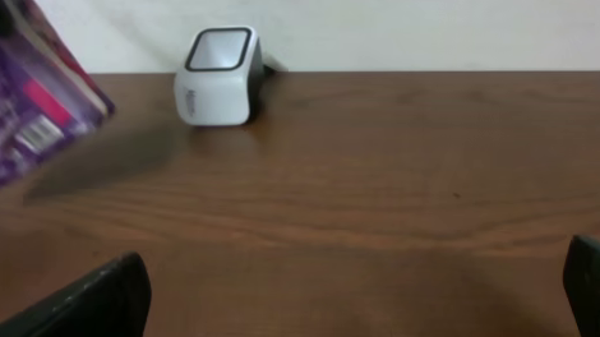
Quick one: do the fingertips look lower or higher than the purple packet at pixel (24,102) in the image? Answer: lower
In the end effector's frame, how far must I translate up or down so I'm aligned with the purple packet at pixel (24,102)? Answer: down: 3.4 cm
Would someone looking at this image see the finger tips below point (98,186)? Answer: yes
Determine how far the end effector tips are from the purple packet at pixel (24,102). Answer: about 31.6 cm
